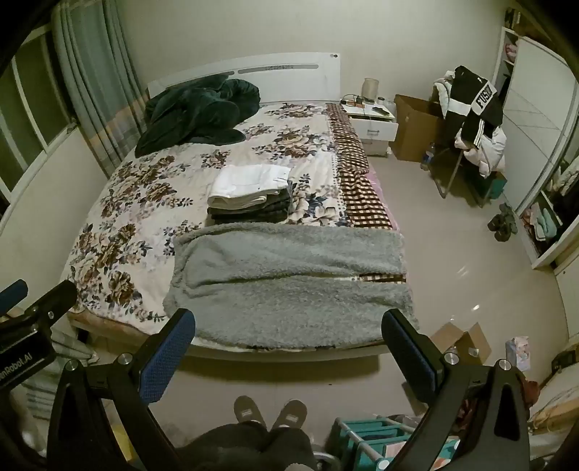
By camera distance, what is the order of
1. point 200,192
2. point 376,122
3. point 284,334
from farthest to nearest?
point 376,122, point 200,192, point 284,334

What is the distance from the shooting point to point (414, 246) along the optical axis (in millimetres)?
1393

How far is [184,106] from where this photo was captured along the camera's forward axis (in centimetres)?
116.6

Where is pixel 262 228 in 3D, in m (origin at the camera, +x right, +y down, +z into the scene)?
(-0.101, -0.066, 0.858)

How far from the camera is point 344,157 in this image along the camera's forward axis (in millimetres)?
1104

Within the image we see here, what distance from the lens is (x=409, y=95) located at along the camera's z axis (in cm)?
161.0

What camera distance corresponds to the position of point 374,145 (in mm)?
1796

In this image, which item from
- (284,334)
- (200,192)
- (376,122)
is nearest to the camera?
(284,334)

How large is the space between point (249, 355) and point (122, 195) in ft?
3.838

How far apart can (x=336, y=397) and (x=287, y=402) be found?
240 mm

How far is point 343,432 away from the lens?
27.28 inches

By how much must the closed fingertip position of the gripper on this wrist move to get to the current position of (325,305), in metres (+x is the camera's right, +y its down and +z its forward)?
(0.121, 0.162, 0.576)

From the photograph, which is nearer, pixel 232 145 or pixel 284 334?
pixel 284 334

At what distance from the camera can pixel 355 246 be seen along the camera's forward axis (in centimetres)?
80.3

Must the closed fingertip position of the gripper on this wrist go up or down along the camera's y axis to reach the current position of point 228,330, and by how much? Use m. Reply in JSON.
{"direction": "down", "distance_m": 0.238}

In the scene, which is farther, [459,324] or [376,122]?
[376,122]

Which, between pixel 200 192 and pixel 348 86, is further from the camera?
pixel 348 86

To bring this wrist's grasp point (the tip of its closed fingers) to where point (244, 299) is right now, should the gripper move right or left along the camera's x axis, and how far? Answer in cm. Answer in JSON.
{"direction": "left", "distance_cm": 15.0}

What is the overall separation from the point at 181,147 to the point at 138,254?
84.5 centimetres

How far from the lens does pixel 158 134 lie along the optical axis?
1217mm

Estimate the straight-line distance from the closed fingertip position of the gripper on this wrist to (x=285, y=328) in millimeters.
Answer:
588

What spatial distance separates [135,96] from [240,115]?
1195 millimetres

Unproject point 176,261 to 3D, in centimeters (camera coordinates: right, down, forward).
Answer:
(-44.5, 6.3, 79.9)

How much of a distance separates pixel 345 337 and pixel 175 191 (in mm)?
1029

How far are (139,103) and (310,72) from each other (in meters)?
1.639

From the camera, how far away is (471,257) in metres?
1.321

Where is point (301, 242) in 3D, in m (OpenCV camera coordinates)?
(0.046, -0.010, 0.823)
